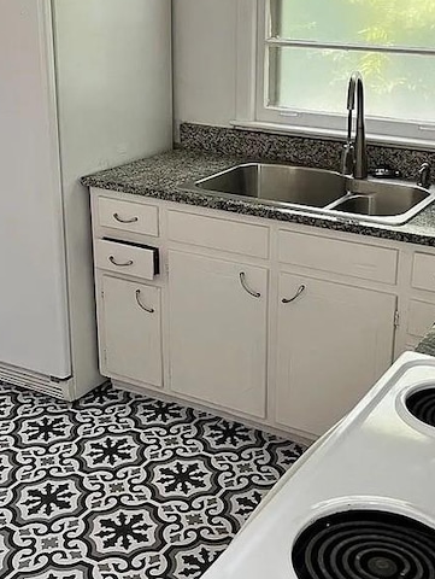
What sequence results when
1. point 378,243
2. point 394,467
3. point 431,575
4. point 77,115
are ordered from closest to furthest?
point 431,575
point 394,467
point 378,243
point 77,115

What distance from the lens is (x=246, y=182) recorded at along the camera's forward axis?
10.4 feet

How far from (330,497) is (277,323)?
1682 millimetres

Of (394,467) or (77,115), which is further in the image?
(77,115)

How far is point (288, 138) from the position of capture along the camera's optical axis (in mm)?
3147

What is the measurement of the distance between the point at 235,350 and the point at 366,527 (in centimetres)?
186

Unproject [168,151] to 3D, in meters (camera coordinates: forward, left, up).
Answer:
(3.39, 0.20, 0.57)

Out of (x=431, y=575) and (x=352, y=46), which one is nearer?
(x=431, y=575)

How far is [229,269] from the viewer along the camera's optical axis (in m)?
2.80

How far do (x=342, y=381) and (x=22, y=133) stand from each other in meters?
1.39

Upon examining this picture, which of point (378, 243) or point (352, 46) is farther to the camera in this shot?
point (352, 46)

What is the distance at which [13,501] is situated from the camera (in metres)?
2.67

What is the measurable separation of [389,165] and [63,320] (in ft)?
4.38

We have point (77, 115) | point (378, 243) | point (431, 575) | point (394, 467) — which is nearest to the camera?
point (431, 575)

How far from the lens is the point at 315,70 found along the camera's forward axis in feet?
10.2

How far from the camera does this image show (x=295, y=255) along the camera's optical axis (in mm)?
2631

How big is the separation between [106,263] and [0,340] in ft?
1.83

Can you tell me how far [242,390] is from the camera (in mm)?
2932

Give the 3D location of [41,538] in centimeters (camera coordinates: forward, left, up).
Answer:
(250, 52, -73)

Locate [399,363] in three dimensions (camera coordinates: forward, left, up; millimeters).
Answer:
(1452, -322, -131)

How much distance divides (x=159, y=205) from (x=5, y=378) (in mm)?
1043

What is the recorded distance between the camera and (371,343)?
2.58 m

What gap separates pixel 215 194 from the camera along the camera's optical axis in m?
2.76
